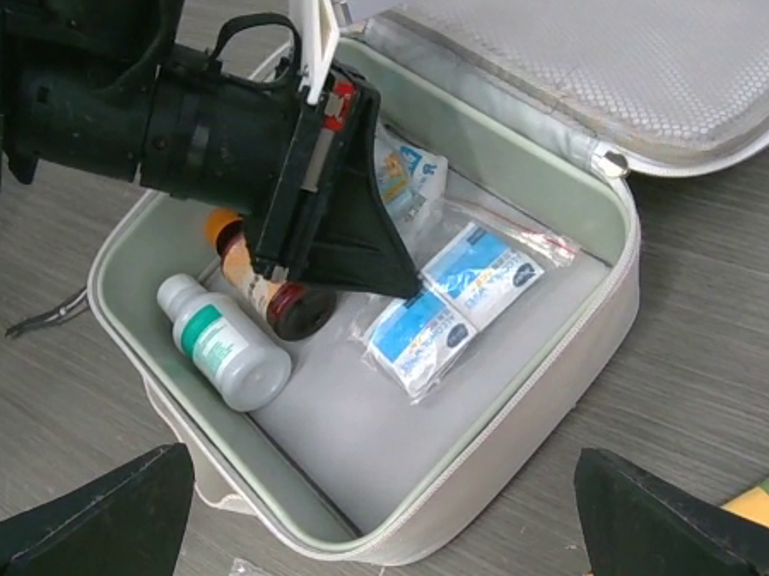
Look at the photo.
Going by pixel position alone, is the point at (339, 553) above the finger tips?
No.
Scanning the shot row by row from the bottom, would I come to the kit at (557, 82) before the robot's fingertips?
No.
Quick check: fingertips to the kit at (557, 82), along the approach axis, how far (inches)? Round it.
Approximately 9 in.
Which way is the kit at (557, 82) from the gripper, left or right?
I'd say right.
